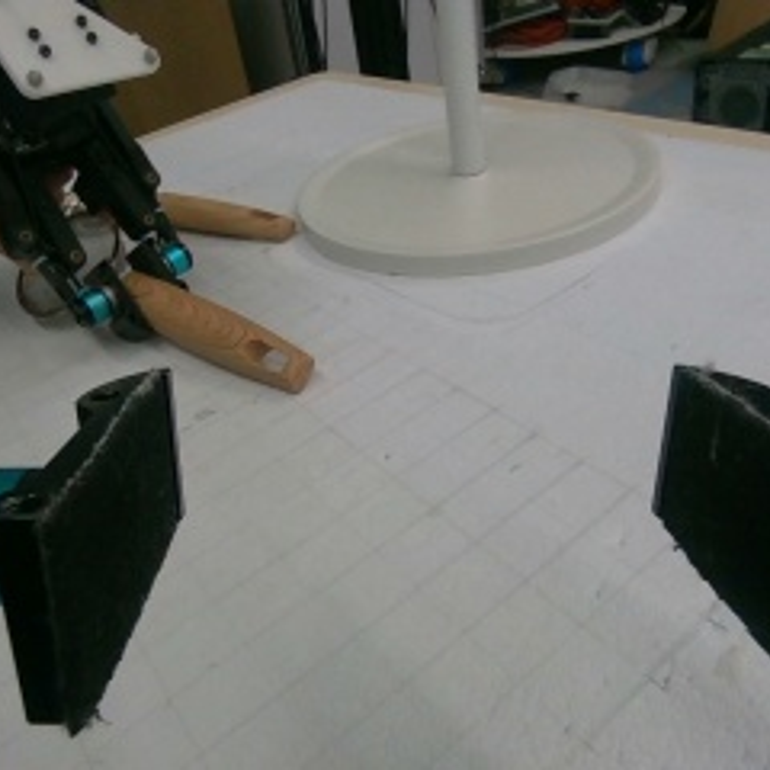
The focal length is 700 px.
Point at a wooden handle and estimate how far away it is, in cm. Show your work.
Pixel: (206, 328)
Opposite edges: (202, 358), (225, 308)
Apparent span = √((225 - 202)² + (358 - 308)²) = 55 px
Real span ≈ 2.4 cm
Distance = focal length · real span / apparent span = 700 · 2.4 / 55 = 30.5 cm
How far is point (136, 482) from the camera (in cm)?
8.8
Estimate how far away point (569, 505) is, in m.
0.214
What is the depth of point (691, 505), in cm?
9.6
